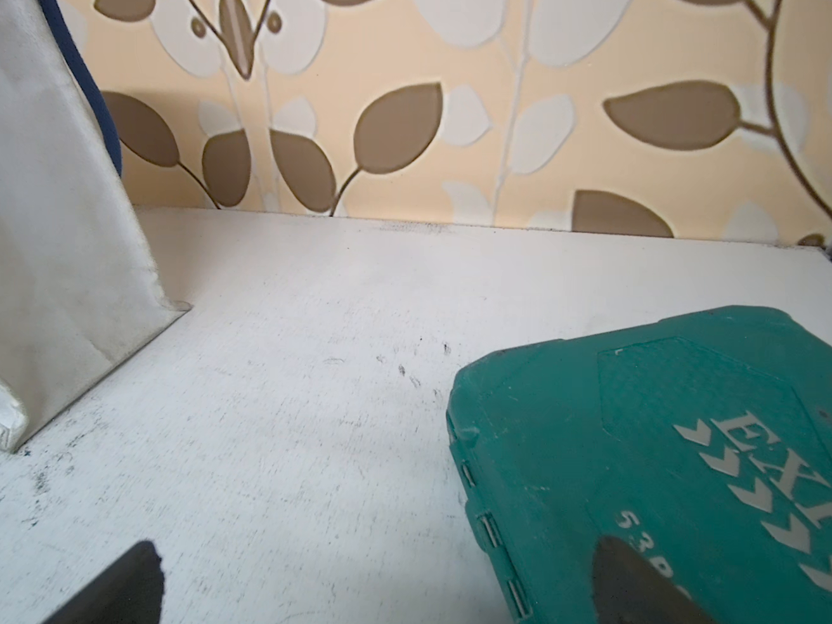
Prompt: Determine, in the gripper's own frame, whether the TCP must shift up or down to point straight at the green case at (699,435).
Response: The gripper should go down.

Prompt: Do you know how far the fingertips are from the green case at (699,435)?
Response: Looks like 0.160 meters.

